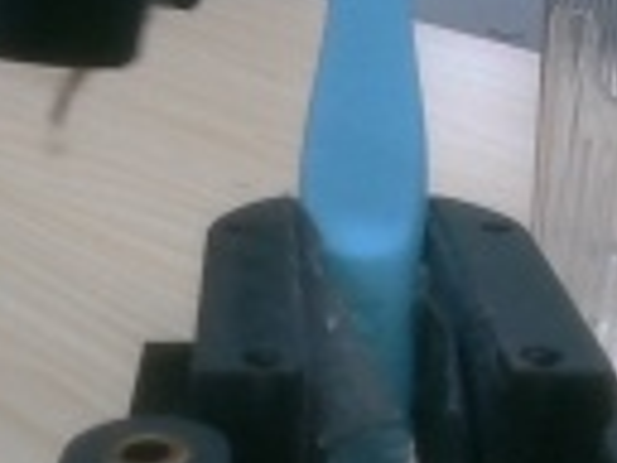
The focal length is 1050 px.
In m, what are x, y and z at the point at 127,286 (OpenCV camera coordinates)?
(-0.059, 0.018, 0.339)

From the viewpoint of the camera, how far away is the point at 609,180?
0.270 m

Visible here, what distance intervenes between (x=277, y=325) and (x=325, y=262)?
0.011 m

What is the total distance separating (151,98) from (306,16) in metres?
0.133

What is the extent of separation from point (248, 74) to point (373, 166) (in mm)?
420

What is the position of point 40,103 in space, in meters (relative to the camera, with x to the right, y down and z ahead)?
(-0.120, -0.057, 0.464)

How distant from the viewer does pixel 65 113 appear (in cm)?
45.2

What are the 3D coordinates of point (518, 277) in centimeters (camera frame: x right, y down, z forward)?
(1.6, 0.4, 8.3)

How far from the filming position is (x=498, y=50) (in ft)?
1.748

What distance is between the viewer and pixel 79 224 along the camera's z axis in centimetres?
37.3

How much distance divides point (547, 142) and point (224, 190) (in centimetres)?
15.0

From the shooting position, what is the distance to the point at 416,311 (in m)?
0.088

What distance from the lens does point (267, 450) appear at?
71 millimetres

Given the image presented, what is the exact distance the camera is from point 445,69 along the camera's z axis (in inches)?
19.94

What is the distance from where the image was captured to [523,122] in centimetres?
45.5

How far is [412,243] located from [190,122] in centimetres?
37.2

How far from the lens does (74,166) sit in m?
0.412
